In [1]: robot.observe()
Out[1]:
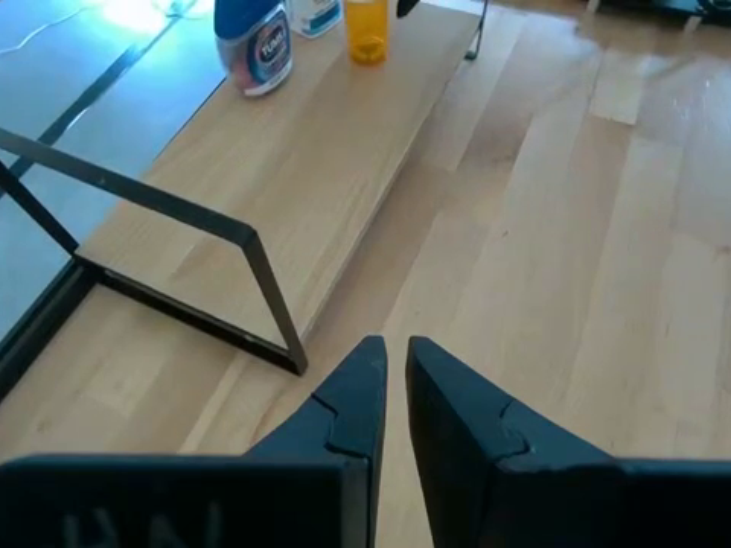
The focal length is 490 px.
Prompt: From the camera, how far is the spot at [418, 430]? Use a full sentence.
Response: The spot at [418, 430] has a depth from the camera of 0.091 m.

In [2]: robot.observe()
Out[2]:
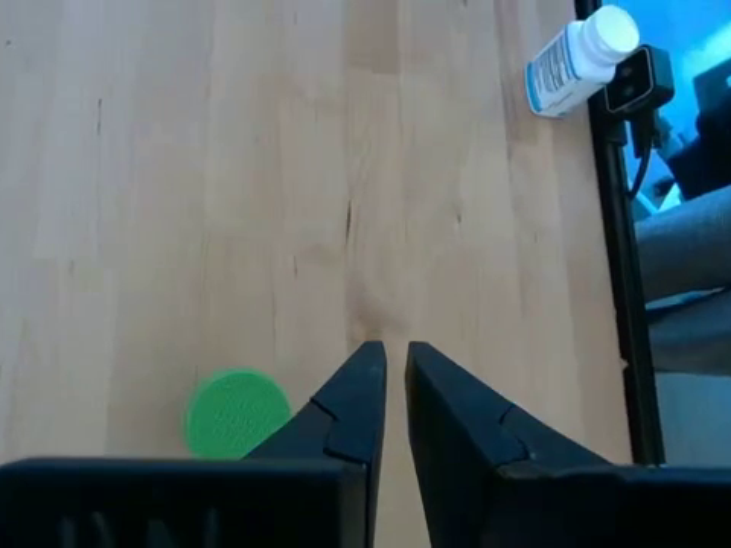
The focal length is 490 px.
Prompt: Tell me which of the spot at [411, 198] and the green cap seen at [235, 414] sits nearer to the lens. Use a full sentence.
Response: Looking at the spot at [411, 198] and the green cap seen at [235, 414], the camera sits closer to the green cap seen at [235, 414].

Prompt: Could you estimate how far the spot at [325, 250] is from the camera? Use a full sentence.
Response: Looking through the camera, the spot at [325, 250] is about 0.342 m away.

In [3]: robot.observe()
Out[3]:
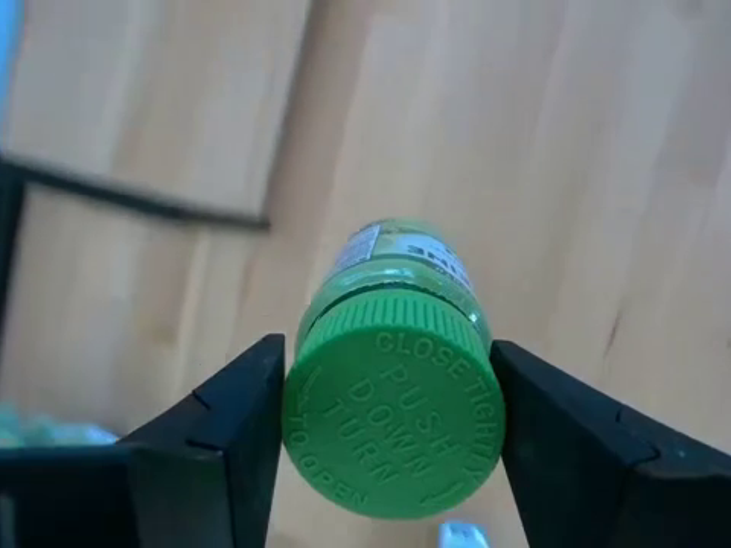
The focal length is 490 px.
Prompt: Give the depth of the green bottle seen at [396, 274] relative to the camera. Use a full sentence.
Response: Looking through the camera, the green bottle seen at [396, 274] is about 0.104 m away.

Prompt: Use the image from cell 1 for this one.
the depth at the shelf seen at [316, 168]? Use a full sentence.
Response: The distance from the camera to the shelf seen at [316, 168] is 0.423 m.

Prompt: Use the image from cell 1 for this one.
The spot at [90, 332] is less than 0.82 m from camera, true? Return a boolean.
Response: True

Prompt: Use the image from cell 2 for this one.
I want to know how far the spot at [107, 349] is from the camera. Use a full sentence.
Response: The spot at [107, 349] lies at roughly 0.280 m from the camera.

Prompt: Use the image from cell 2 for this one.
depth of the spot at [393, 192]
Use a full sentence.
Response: Measured from the camera, the spot at [393, 192] is 0.369 m away.

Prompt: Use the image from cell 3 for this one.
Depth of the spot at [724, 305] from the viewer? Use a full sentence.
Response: The spot at [724, 305] lies at roughly 0.376 m from the camera.

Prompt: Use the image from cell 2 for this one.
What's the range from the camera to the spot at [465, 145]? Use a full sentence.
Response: The spot at [465, 145] lies at roughly 0.400 m from the camera.

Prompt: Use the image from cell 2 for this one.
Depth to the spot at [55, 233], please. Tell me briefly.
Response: The spot at [55, 233] is at a depth of 0.285 m.

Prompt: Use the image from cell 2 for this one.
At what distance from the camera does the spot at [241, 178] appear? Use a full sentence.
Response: The range from the camera to the spot at [241, 178] is 0.333 m.

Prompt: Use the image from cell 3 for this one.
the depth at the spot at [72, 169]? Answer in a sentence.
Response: The camera's distance to the spot at [72, 169] comes out to 0.348 m.

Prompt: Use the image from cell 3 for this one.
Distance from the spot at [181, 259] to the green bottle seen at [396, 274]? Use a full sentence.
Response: distance from the green bottle seen at [396, 274] to the spot at [181, 259] is roughly 0.328 m

